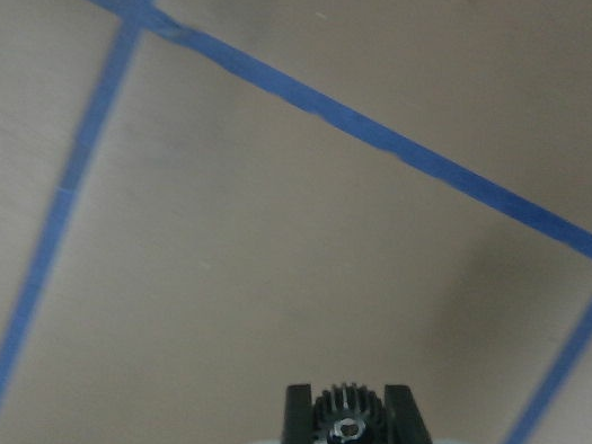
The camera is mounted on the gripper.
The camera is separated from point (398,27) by 220 mm.
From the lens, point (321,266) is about 241 mm away.
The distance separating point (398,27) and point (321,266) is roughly 109 mm.
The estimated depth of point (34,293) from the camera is 250 mm.
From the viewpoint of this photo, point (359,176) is 232 mm away.
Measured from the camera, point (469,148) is 228 mm away.
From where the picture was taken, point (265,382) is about 253 mm away.
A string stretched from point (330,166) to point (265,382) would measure 109 mm.
